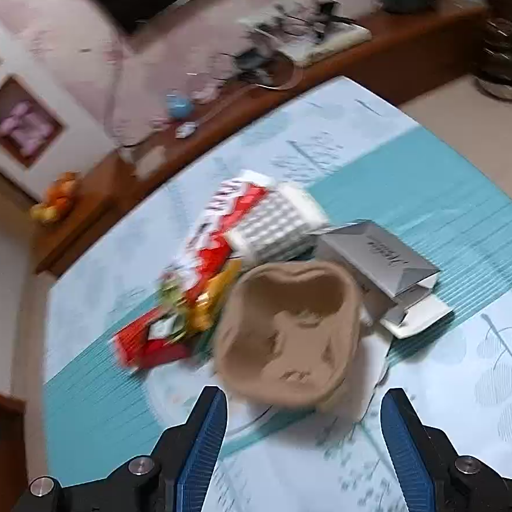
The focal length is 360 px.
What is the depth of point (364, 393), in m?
0.266
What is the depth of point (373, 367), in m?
0.271
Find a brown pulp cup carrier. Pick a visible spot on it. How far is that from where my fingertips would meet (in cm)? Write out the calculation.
Where the fingertips would meet: at (304, 407), depth ≈ 12.9 cm
Brown pulp cup carrier: at (286, 340), depth ≈ 27.6 cm
Forward = object depth - fingertip depth = 27.6 - 12.9 = 14.7 cm
Right of the fingertips ≈ -1.4 cm
Down from the fingertips ≈ -1.3 cm
Straight-line distance = √(forward² + right² + down²) = √(14.7² + (-1.4)² + (-1.3)²) = 14.8 cm
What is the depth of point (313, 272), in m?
0.245
